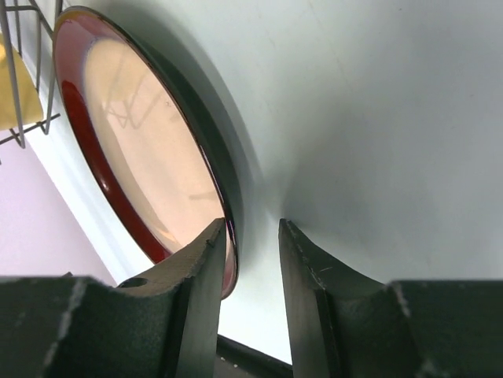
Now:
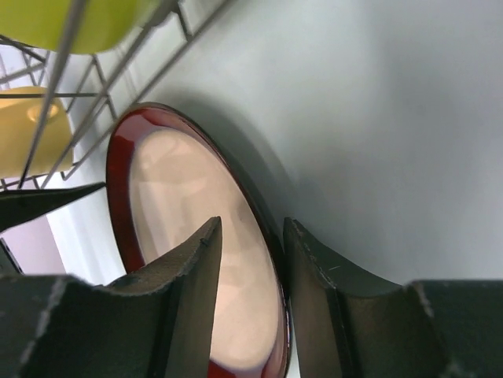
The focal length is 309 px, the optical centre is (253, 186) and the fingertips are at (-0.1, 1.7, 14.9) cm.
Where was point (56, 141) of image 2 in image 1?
[16, 93]
